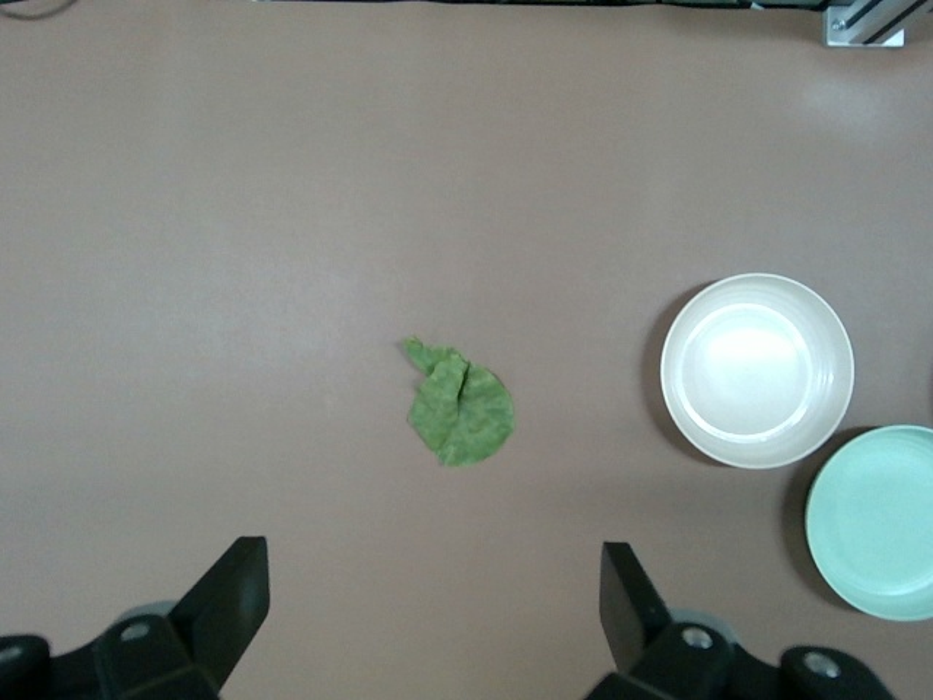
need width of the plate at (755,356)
Around 197 millimetres.

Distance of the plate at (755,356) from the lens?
Around 587 millimetres.

